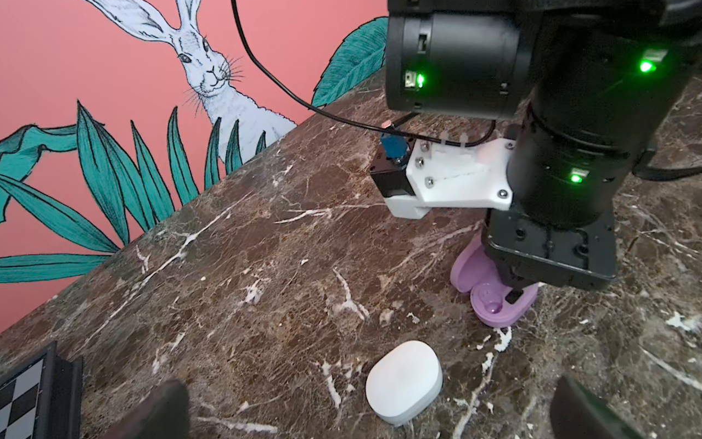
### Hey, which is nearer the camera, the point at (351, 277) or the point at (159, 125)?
The point at (351, 277).

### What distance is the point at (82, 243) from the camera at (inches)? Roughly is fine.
23 inches.

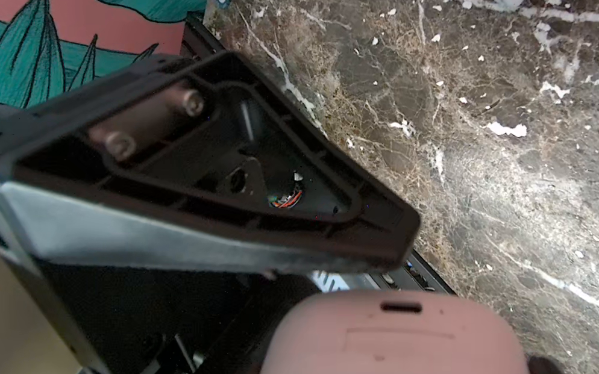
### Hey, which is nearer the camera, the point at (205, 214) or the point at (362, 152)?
The point at (205, 214).

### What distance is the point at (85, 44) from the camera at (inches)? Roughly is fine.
24 inches.

